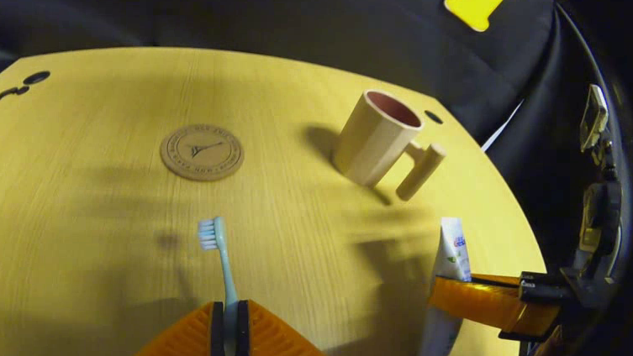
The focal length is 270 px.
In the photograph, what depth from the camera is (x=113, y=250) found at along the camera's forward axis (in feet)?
0.523

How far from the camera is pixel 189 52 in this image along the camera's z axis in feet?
1.434

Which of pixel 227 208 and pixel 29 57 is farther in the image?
pixel 29 57

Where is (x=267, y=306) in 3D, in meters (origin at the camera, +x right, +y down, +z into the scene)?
(-0.031, 0.111, 0.182)

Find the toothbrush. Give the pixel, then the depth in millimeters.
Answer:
(219, 236), 149 millimeters

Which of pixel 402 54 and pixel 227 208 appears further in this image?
pixel 402 54

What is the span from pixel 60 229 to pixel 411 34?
0.732 m

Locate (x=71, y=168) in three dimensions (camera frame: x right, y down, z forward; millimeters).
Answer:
(-241, -15, 187)

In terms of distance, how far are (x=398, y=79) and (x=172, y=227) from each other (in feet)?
2.225

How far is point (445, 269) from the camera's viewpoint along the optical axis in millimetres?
187

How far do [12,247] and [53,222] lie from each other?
0.053 meters

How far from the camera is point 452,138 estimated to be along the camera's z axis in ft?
1.999

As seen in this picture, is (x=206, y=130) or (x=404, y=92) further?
(x=404, y=92)

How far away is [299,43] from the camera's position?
0.503 meters

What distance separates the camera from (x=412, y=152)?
28.4 centimetres

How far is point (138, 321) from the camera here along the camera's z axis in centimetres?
13.2

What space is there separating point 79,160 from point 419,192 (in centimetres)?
43.2

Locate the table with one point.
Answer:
(32, 233)

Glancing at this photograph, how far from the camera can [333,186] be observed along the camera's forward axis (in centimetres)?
29.9
